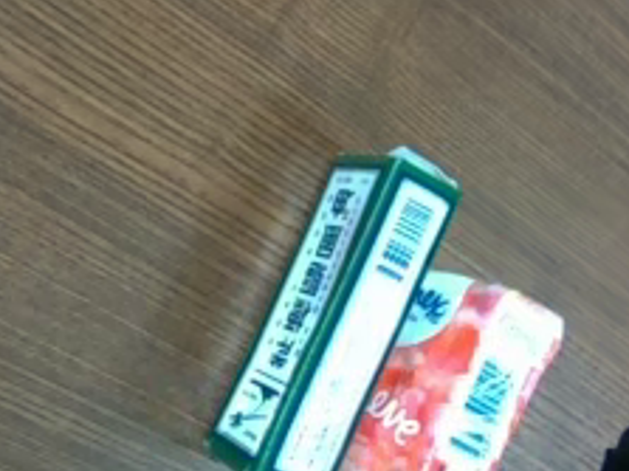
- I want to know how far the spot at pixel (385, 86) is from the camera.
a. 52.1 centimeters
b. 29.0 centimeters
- b.
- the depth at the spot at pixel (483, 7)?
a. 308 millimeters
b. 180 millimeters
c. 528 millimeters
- a.
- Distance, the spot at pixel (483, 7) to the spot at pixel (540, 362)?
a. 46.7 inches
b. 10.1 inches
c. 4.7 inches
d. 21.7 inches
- c.
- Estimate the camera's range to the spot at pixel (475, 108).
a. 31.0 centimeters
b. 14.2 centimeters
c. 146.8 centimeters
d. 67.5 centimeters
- a.
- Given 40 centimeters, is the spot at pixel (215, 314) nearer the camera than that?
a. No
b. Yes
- b.
